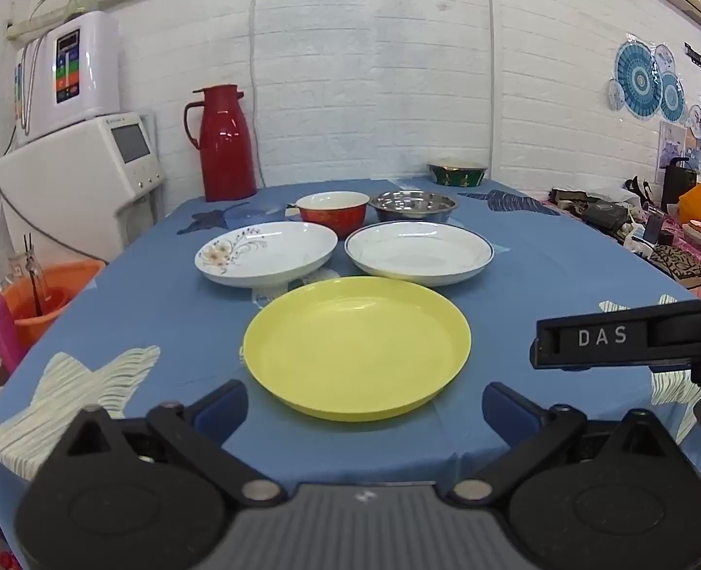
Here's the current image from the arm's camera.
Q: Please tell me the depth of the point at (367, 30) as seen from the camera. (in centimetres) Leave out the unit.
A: 79.2
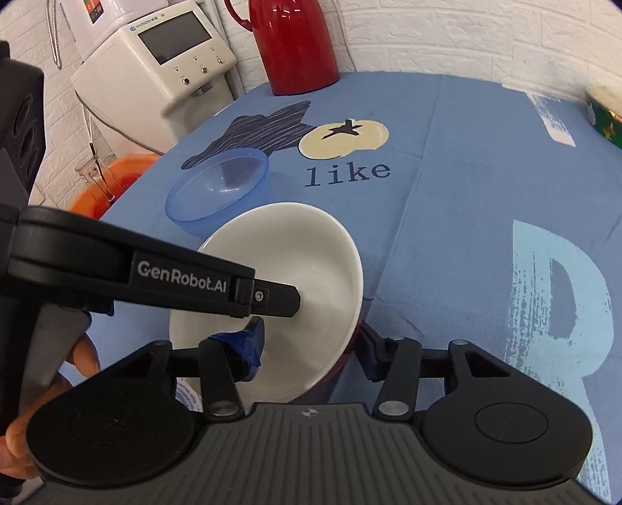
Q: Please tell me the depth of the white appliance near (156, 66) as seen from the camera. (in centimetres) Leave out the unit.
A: 41.9
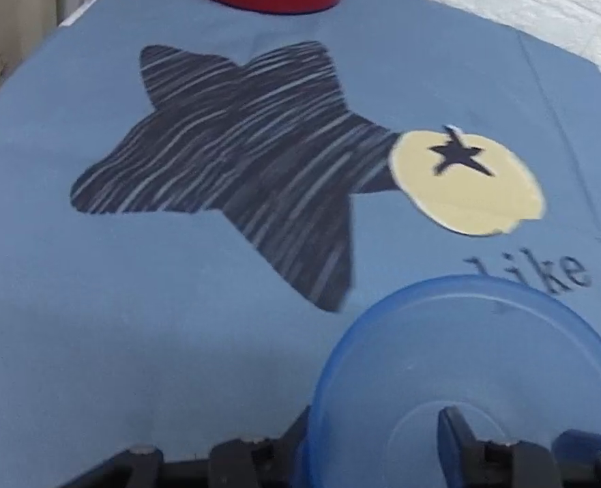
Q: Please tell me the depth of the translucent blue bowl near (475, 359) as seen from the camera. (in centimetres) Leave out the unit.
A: 15.8
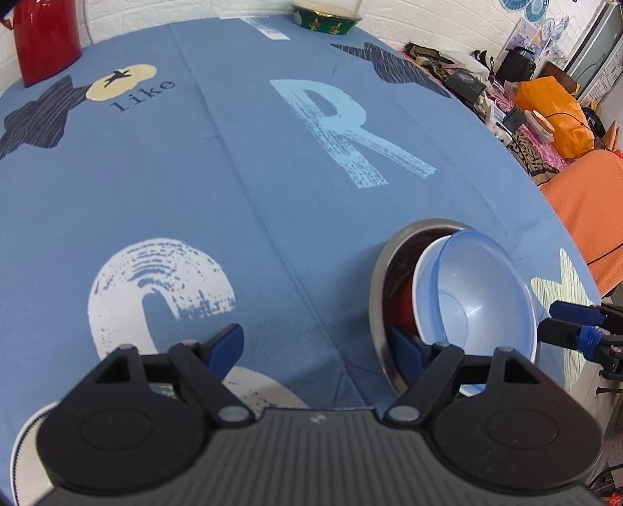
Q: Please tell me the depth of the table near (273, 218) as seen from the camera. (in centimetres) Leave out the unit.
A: 21.2
